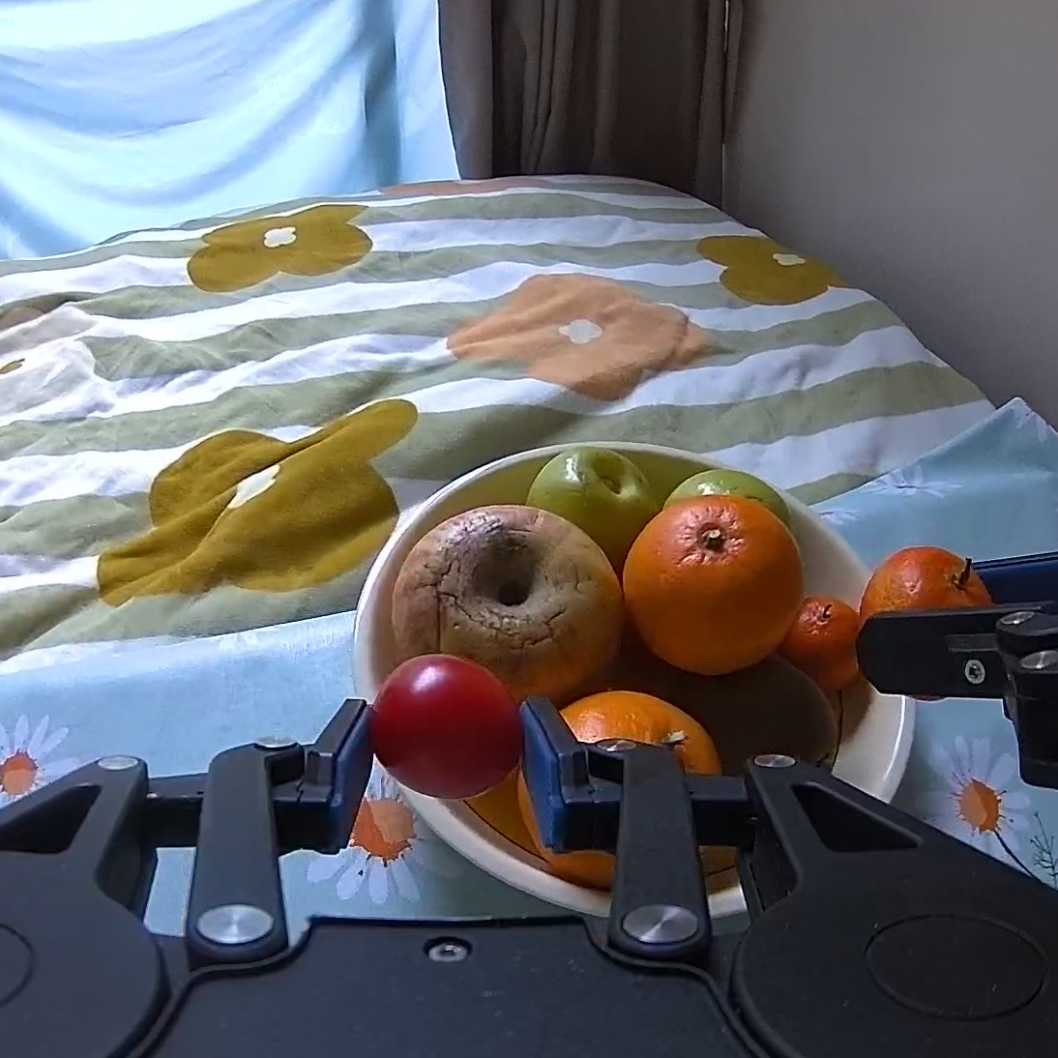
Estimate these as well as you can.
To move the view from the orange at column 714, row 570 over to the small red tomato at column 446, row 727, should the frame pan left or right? left
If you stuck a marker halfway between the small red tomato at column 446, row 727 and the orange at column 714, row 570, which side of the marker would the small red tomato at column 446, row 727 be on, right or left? left
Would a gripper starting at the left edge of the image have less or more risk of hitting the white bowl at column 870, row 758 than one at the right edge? less
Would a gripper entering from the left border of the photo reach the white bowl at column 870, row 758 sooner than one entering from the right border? no
